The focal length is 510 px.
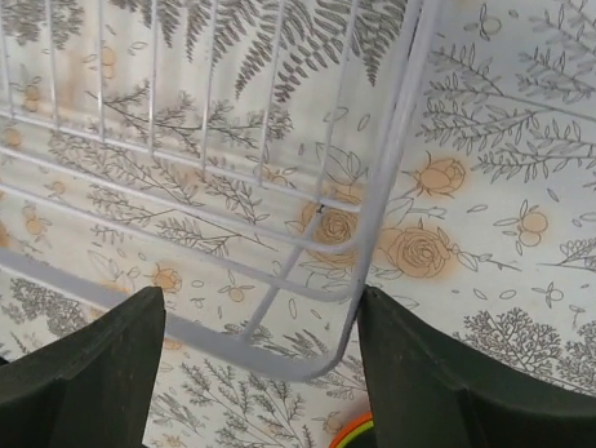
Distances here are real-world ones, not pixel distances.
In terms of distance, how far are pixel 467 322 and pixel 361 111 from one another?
116mm

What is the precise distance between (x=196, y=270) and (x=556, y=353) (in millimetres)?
194

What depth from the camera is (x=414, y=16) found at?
21.4 cm

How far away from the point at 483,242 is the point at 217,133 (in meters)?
0.140

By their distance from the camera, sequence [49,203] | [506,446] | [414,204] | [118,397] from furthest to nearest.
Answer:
[49,203]
[414,204]
[118,397]
[506,446]

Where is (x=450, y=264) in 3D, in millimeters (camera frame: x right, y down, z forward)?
(73, 19, 248)

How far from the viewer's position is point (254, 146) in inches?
10.16

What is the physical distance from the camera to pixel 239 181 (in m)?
0.268

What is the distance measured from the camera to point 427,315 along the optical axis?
10.30 inches

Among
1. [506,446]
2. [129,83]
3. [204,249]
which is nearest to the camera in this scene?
[506,446]

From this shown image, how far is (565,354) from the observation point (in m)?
0.246

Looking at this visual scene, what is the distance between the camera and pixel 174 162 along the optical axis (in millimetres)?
277

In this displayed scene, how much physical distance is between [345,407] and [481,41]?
208 mm

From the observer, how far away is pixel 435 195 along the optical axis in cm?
23.8

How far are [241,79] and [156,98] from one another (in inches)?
2.02

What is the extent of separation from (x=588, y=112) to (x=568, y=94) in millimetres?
11

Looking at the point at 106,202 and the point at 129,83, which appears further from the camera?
the point at 106,202

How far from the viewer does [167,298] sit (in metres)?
0.315

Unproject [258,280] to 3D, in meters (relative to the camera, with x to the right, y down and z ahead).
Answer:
(-0.023, 0.032, 0.287)

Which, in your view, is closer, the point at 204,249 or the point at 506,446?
the point at 506,446

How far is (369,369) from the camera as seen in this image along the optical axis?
13.5 cm

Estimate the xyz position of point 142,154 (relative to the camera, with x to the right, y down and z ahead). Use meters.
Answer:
(-0.088, -0.039, 0.282)
